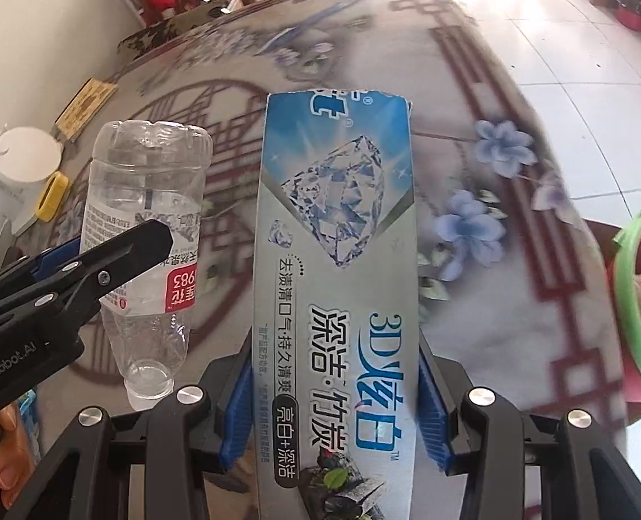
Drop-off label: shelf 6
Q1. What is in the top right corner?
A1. It is a white tiled floor.

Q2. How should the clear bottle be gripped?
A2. Gently, so it doesn't crush.

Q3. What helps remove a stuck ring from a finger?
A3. Soapy water.

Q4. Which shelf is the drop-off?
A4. The drop-off is shelf 6.

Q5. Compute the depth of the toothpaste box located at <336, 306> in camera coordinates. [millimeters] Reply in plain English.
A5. 95 mm or so.

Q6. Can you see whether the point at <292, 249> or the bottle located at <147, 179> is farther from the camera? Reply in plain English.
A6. Farther: the bottle located at <147, 179>

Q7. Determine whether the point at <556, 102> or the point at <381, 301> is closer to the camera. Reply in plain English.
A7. Looks like the point at <381, 301>.

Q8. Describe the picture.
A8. Gripper jaws hold a blue and silver toothpaste box above a flower-patterned tabletop, with an upside-down clear plastic bottle beside it.

